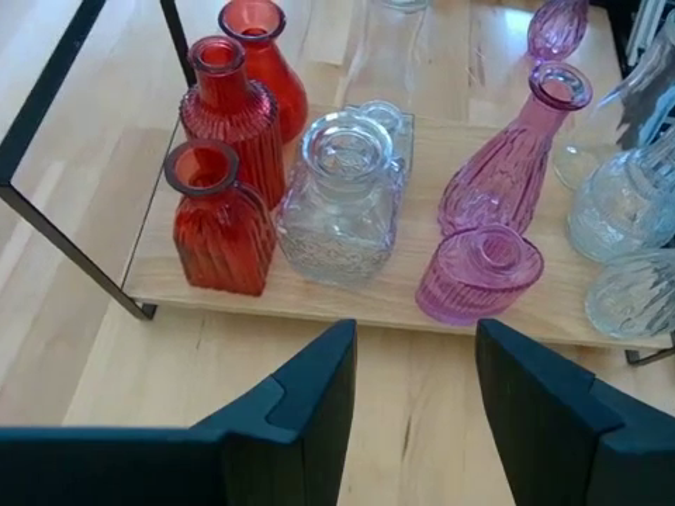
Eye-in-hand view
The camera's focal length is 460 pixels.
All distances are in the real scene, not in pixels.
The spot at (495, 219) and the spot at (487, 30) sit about 356 millimeters from each other.
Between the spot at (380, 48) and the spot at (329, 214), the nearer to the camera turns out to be the spot at (329, 214).
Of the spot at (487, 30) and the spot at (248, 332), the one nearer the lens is the spot at (248, 332).
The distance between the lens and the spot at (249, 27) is 304 millimeters.
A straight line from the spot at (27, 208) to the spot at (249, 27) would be 175 millimeters long.
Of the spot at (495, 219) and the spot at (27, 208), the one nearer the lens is the spot at (27, 208).
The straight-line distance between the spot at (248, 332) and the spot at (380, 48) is 353 millimeters.
